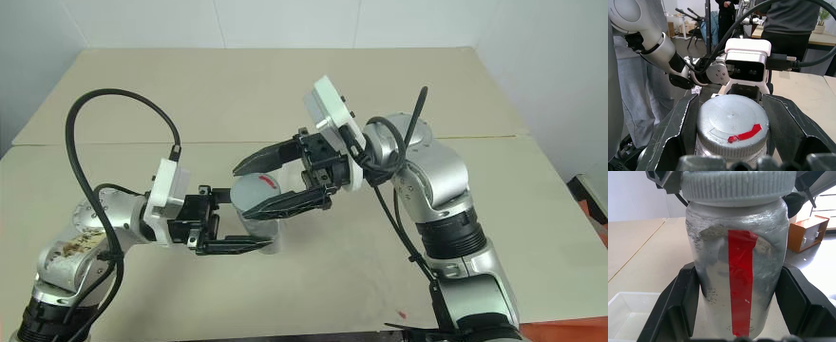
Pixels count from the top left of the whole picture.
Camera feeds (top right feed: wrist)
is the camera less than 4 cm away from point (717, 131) No.
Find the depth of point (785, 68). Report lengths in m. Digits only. 0.166
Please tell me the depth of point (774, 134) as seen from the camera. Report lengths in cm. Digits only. 8.2
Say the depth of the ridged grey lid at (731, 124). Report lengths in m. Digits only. 0.080
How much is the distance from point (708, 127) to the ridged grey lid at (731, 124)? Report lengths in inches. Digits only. 0.5
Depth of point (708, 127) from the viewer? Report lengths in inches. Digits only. 3.1
